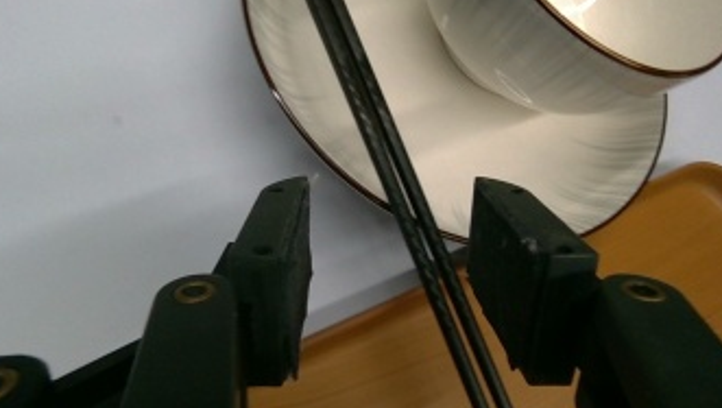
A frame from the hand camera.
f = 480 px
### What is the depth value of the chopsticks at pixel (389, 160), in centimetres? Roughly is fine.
15

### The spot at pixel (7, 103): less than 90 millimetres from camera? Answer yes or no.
No

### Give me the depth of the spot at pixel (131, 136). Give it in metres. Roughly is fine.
0.16

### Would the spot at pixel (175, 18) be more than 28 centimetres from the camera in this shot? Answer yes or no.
No

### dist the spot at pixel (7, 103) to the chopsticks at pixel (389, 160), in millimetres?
121

